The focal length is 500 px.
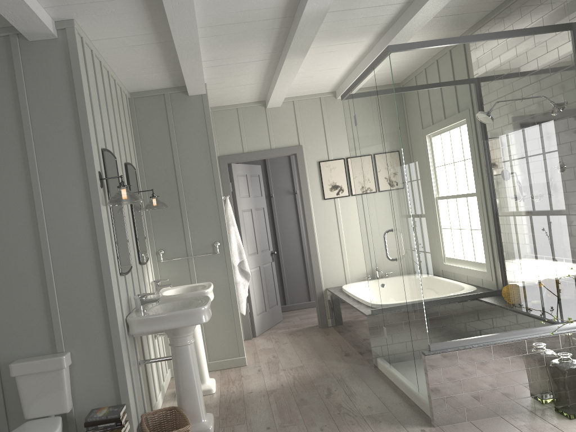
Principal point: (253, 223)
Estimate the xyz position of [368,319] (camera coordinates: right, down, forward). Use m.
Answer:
(0.99, 0.83, 4.28)

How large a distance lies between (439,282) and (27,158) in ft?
8.65

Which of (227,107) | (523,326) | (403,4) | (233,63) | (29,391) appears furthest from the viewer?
(227,107)

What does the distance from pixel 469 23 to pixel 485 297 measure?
2.42 metres

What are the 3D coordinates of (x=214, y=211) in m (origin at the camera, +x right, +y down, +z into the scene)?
(-0.38, -0.12, 4.85)

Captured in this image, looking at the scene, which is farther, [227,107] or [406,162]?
[227,107]

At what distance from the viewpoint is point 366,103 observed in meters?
3.63

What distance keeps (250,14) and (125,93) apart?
5.70ft

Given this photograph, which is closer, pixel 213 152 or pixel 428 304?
pixel 428 304

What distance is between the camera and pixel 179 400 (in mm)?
3439

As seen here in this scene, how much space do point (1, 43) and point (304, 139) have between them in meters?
3.62

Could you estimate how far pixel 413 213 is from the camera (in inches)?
121

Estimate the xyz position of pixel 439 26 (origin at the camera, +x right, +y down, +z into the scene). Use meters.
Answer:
(1.54, -1.64, 4.12)

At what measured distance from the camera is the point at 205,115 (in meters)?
4.84

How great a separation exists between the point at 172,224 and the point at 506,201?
2.93m

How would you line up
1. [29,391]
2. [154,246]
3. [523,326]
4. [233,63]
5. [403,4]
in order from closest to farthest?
[29,391]
[523,326]
[403,4]
[233,63]
[154,246]

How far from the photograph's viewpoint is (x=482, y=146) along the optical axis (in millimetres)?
3098

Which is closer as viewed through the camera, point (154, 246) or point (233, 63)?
point (233, 63)

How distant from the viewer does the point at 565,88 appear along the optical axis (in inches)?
123

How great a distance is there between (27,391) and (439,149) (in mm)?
2875

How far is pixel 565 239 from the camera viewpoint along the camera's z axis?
3.13 meters

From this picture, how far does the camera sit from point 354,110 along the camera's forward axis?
3948mm

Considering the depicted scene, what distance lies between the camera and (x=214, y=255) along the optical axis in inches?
191
